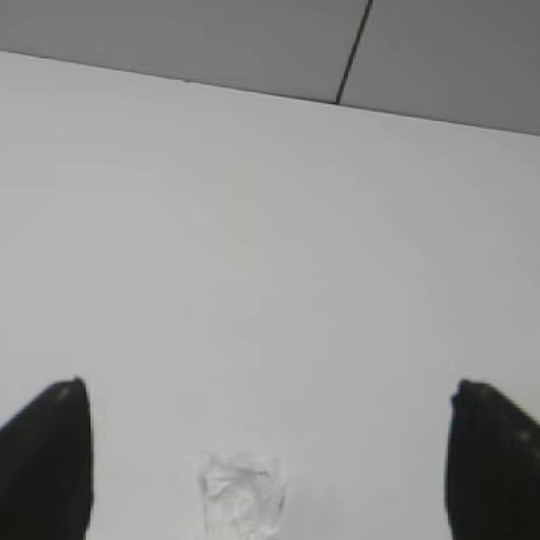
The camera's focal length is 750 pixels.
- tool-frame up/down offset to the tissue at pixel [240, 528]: Down: 17.7 cm.
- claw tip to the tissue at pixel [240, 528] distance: 25.5 cm.
